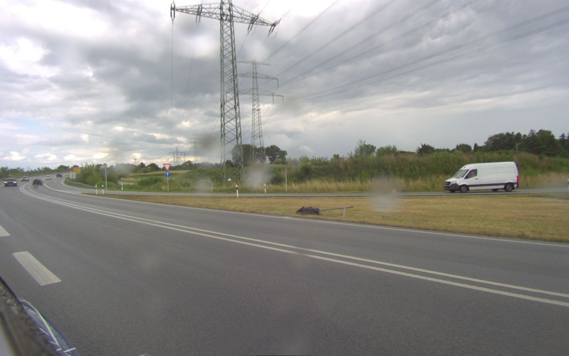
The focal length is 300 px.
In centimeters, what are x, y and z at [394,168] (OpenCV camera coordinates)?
(1477, -106, 3800)

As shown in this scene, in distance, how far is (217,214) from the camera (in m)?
13.4

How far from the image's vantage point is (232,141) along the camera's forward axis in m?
46.0

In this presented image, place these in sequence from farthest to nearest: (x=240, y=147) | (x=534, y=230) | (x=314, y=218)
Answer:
(x=240, y=147) → (x=314, y=218) → (x=534, y=230)

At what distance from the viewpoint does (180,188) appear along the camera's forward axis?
43.4m

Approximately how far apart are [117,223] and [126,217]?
1961mm

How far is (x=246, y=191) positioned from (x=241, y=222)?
2659 centimetres

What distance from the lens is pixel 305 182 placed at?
127 feet

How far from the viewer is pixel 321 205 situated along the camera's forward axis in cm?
1793

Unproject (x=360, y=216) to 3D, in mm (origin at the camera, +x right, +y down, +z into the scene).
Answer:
(3438, 1632, 12579)

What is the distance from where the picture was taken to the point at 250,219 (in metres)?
11.4

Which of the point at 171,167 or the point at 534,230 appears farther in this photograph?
the point at 171,167

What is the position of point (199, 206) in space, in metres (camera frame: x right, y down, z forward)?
(-5.17, 1.83, 19.04)

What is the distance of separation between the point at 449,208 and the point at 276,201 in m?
11.6

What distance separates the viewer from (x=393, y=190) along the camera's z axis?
3077 cm

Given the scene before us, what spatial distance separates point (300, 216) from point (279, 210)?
2.88 meters

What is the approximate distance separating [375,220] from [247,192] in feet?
88.0

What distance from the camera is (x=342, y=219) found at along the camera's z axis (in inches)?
424

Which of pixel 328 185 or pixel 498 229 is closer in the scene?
pixel 498 229

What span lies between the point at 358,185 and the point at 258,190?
39.9ft

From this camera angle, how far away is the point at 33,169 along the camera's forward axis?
253cm

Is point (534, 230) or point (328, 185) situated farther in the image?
point (328, 185)

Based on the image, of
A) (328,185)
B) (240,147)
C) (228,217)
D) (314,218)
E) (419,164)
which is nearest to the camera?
(314,218)
